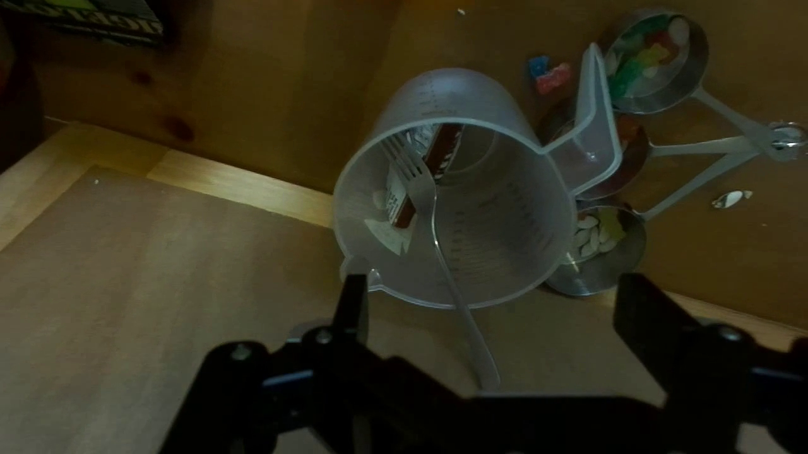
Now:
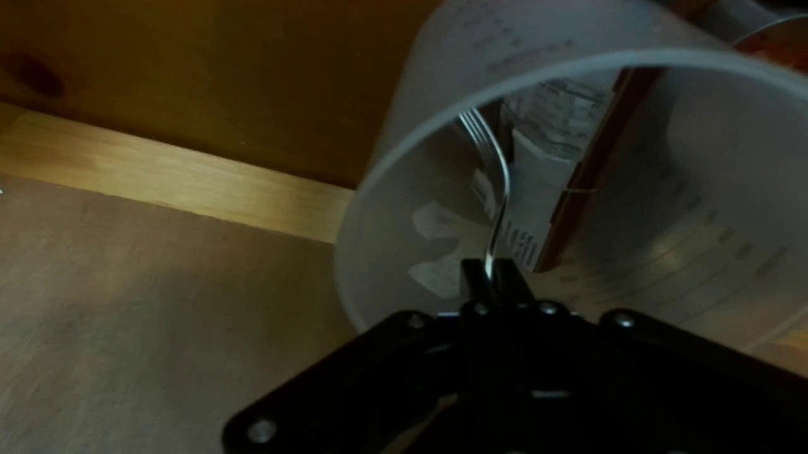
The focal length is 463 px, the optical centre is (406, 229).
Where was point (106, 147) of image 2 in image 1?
[216, 171]
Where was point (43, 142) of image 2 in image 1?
[182, 167]
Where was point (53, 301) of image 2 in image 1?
[197, 249]
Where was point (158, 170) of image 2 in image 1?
[245, 186]
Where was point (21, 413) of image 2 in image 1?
[188, 298]
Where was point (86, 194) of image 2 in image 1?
[208, 197]
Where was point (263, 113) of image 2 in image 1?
[309, 154]
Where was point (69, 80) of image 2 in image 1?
[198, 132]
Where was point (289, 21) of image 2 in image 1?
[329, 103]
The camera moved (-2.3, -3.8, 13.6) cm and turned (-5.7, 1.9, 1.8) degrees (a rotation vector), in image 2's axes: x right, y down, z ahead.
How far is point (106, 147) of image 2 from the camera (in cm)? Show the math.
Same point in image 1: (216, 171)
Lens distortion: small
Corrected for the turn = (216, 171) rotated by (5.7, -1.9, -1.8) degrees = (192, 129)
Parallax in x = 192 - 106 = 86 px
Pixels from centre = 192 - 406 = -214 px
Depth = (focal length × move right - pixels from centre × move ahead) / parallax = (463 × (-2.3) - (-214) × 13.6) / 86 = (-1064.9 - (-2910.4)) / 86 = 1845.5 / 86 = 21.5 cm
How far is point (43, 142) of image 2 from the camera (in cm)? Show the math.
Same point in image 1: (182, 167)
Lens distortion: small
Corrected for the turn = (182, 167) rotated by (5.7, -1.9, -1.8) degrees = (156, 125)
Parallax in x = 156 - 43 = 113 px
Pixels from centre = 156 - 406 = -250 px
Depth = (focal length × move right - pixels from centre × move ahead) / parallax = (463 × (-2.3) - (-250) × 13.6) / 113 = (-1064.9 - (-3400)) / 113 = 2335.1 / 113 = 20.7 cm
